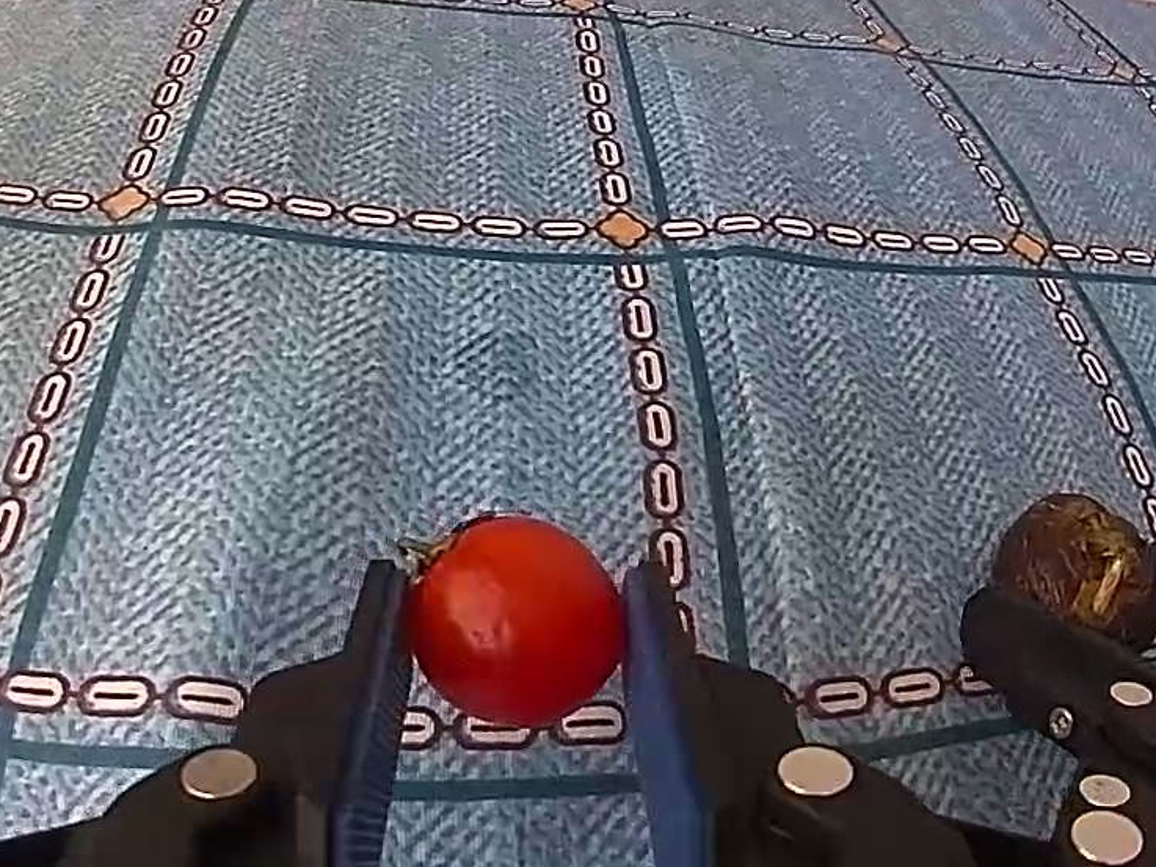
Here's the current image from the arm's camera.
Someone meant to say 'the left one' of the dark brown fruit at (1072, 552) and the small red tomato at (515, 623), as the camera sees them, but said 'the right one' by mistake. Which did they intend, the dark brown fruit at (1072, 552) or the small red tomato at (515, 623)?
the small red tomato

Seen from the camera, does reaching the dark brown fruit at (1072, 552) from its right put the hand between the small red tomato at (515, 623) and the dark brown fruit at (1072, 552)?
no

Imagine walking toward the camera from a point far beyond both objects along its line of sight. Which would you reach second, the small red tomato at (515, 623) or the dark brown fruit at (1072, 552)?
the small red tomato

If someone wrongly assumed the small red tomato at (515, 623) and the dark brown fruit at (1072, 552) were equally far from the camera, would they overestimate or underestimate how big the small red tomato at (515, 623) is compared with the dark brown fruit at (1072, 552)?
overestimate

